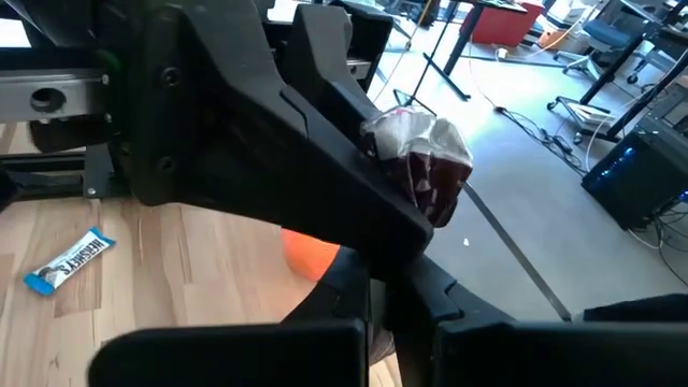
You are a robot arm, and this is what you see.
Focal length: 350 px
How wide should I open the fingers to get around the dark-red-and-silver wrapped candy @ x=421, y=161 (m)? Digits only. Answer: 0.029
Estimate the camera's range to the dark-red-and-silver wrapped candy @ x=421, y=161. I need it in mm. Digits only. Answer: 86
